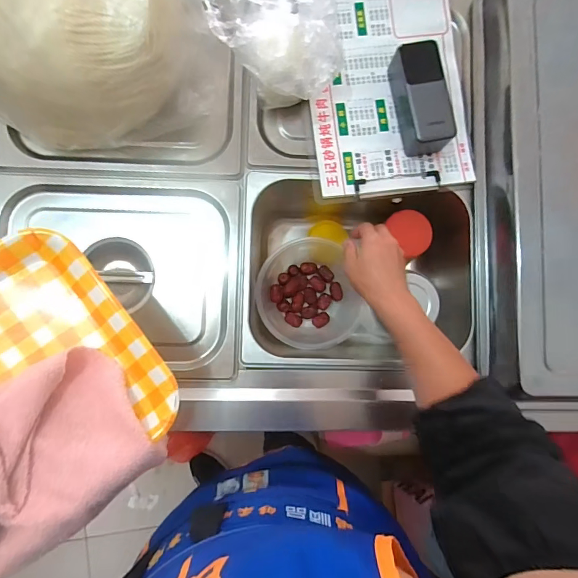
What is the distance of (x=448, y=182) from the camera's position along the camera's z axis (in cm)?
54.6

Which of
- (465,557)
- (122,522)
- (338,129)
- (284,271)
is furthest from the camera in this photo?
(122,522)

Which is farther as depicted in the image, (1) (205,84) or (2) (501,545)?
(1) (205,84)

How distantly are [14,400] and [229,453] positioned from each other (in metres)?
1.025

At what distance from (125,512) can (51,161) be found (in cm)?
111.3

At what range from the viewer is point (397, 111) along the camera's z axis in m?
0.552

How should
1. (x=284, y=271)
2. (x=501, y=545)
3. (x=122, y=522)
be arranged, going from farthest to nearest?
(x=122, y=522), (x=284, y=271), (x=501, y=545)

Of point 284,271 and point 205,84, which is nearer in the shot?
point 205,84

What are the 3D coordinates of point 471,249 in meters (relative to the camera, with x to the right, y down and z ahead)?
(0.249, -0.054, 0.552)

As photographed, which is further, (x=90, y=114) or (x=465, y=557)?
(x=90, y=114)

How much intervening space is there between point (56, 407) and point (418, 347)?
36.9cm

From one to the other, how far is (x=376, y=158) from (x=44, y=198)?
45.0cm

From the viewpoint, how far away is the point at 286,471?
58.2cm

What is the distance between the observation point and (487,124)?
563 mm

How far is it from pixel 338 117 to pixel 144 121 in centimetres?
25.6

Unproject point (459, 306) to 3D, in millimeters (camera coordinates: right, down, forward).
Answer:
(257, 26, 607)

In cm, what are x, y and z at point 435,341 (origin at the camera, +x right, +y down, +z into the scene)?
(15.8, 5.6, 43.5)

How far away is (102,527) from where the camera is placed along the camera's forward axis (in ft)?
3.990

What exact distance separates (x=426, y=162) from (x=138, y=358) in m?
0.439

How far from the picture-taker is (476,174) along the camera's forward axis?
548 mm

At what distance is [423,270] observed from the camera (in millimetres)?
683

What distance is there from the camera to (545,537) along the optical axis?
0.253 meters

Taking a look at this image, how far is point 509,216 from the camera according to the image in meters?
0.528
